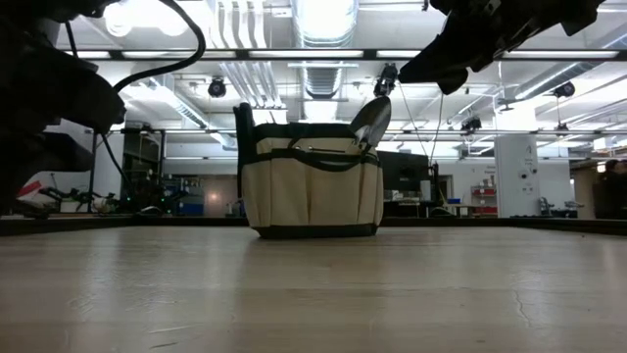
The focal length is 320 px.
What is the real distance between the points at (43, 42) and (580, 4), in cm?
51.7
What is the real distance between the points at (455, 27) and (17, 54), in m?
0.380
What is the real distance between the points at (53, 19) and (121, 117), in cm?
9.6
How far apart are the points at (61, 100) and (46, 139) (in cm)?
7.8
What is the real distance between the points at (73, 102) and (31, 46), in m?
0.064
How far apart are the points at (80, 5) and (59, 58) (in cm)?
4.7
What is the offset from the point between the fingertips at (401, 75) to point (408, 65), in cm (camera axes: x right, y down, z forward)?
0.4, -0.8, -1.2
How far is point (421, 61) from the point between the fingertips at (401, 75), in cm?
2.7
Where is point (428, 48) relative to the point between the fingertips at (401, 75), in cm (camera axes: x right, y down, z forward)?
2.4, -2.4, -1.9
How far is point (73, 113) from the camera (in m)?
0.251
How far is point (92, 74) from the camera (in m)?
0.229
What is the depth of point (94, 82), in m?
0.230
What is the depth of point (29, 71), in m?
0.220
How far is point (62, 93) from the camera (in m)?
0.218
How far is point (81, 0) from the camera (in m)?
0.234
